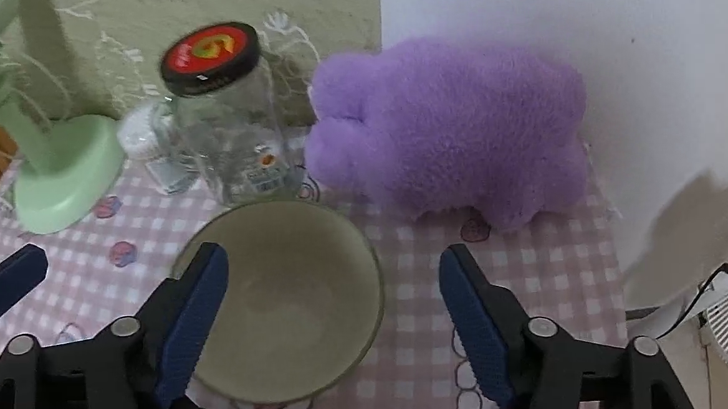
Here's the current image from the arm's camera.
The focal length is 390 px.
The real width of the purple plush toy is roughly 0.12 m.
